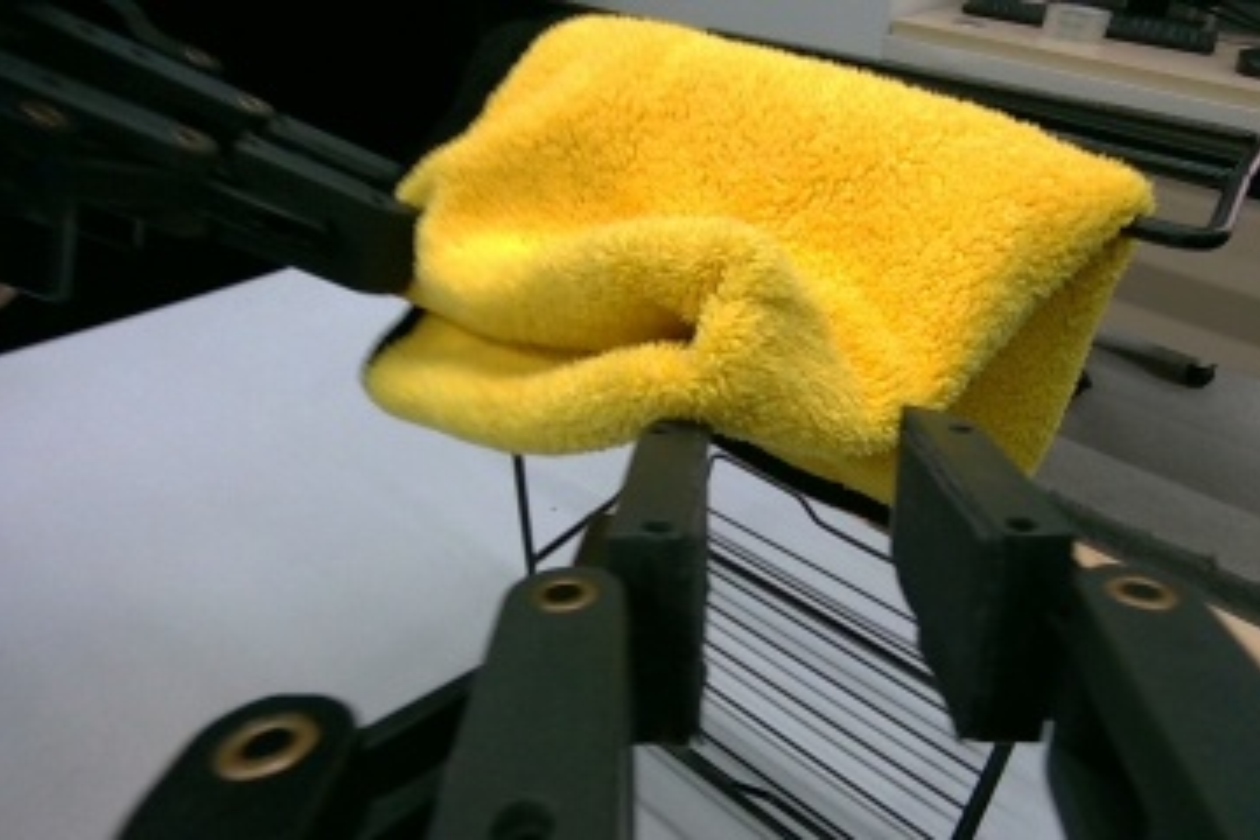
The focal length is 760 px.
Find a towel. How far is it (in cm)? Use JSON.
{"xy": [796, 180], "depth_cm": 14.5}
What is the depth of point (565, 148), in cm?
15.8
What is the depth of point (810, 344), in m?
0.131
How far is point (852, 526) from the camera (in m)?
0.450
